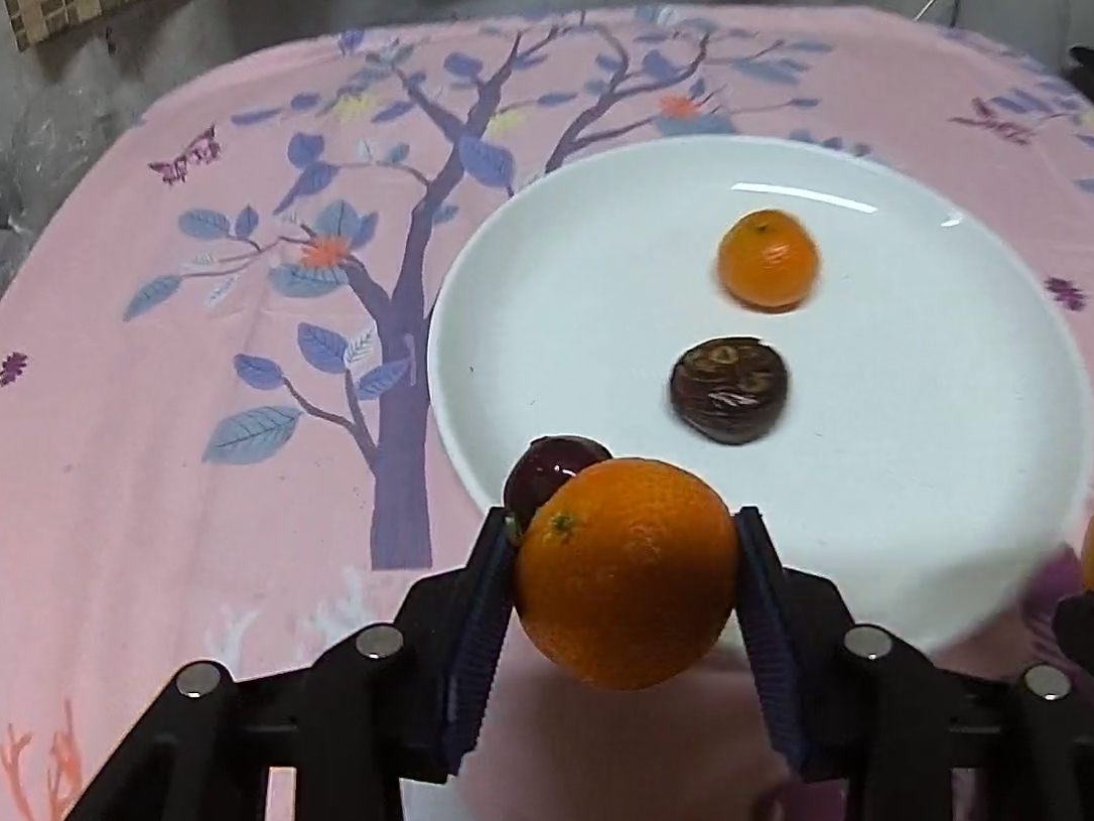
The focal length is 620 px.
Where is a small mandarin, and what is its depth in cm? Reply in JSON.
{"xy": [769, 260], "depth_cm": 24.0}
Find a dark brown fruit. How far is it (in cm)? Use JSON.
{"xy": [728, 388], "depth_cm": 20.4}
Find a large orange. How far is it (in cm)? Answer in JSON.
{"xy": [628, 584], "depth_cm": 9.6}
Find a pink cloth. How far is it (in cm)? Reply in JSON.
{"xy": [127, 416], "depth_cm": 21.7}
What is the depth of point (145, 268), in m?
0.279
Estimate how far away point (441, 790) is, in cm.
14.4
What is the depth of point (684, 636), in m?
0.099
